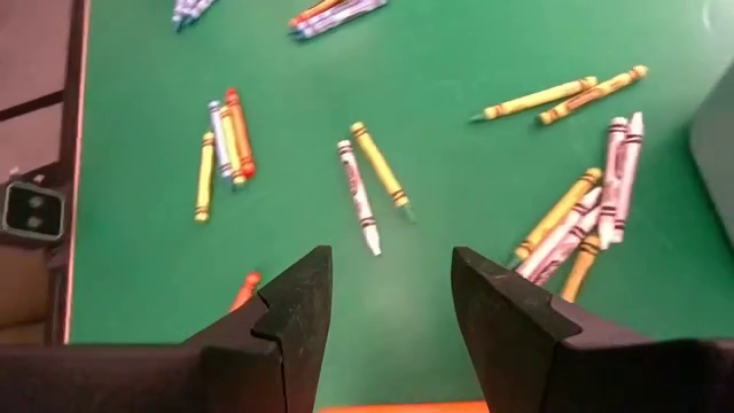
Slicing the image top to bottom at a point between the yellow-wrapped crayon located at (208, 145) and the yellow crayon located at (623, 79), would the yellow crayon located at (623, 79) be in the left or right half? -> right
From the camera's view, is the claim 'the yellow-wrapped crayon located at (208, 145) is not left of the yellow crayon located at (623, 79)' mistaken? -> yes
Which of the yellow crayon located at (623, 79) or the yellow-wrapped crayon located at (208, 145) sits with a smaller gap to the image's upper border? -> the yellow crayon
